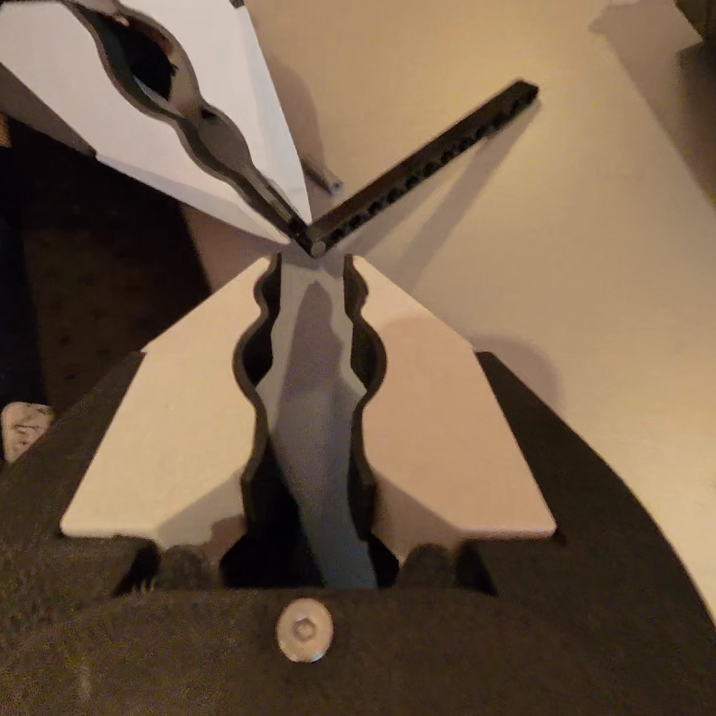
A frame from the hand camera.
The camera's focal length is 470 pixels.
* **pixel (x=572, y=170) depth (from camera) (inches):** 6.4
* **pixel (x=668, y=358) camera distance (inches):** 5.7
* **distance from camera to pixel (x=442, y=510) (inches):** 2.8
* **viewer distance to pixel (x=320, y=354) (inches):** 7.4
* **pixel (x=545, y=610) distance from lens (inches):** 2.4
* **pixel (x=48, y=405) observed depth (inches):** 8.6
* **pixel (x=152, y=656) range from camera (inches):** 1.9
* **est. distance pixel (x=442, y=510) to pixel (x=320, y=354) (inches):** 4.8
